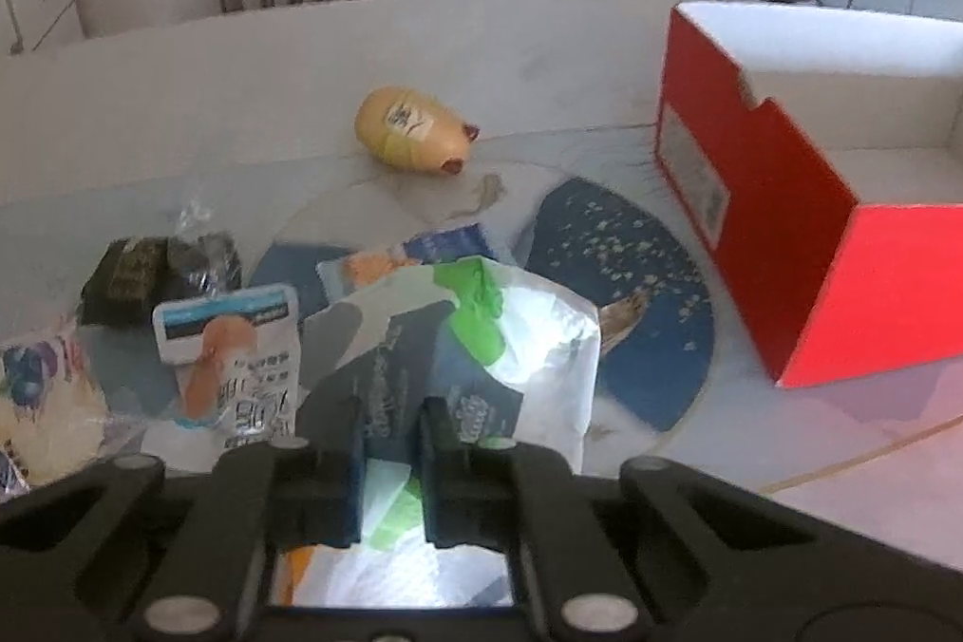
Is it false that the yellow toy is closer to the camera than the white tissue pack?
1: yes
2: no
1
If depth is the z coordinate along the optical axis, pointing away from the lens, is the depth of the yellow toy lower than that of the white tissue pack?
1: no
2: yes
1
